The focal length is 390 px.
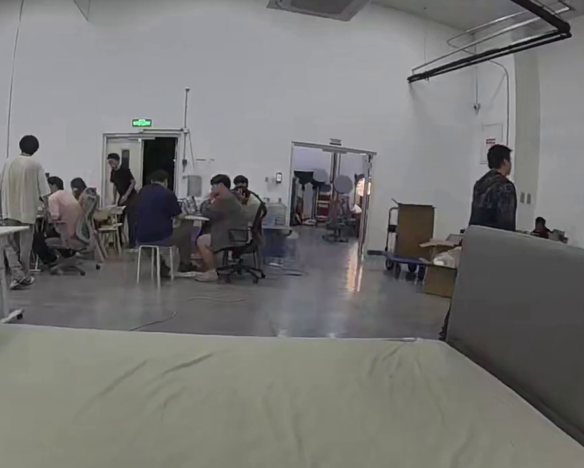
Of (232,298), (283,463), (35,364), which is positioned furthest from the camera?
(232,298)

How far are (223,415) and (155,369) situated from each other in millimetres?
322

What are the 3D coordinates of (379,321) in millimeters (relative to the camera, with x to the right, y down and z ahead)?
(868, 819, 3649)

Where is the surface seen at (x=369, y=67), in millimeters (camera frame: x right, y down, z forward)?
(1668, -3479, 7645)

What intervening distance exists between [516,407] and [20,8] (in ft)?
30.78

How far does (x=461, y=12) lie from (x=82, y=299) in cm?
871.0

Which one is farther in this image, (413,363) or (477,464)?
(413,363)

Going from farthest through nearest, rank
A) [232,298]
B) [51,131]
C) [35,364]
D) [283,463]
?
[51,131]
[232,298]
[35,364]
[283,463]

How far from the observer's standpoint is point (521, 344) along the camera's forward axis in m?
1.16

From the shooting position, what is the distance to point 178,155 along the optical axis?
6954 millimetres

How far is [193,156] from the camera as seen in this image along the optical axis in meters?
7.04

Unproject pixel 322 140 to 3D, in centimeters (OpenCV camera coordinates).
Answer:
(63.6, -184.9, 759.5)

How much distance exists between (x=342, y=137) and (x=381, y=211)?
1.71 metres

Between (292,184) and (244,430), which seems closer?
(244,430)

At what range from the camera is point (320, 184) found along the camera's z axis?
8.22 metres

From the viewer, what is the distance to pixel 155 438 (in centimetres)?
73.5

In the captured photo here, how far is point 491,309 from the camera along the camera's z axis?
134.7 centimetres

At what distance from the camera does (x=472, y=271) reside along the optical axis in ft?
4.89

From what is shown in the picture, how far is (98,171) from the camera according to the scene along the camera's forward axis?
662.6 cm

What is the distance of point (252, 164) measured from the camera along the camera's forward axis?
7.32 meters

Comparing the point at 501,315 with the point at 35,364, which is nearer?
the point at 35,364

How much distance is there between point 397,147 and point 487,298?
7039 mm

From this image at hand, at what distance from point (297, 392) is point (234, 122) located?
22.069 ft
